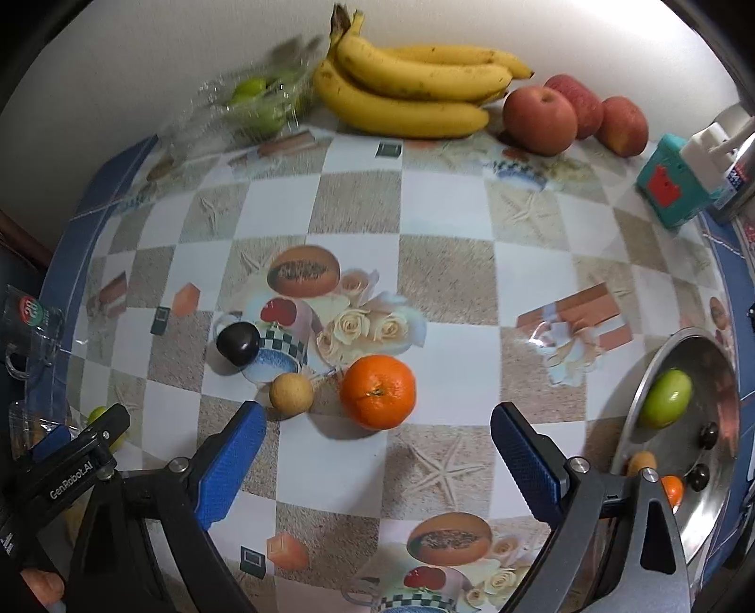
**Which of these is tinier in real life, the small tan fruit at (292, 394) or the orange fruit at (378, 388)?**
The small tan fruit.

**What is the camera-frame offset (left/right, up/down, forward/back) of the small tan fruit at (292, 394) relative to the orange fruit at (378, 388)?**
4.7 centimeters to the left, then 0.8 centimeters down, then 1.5 centimeters forward.

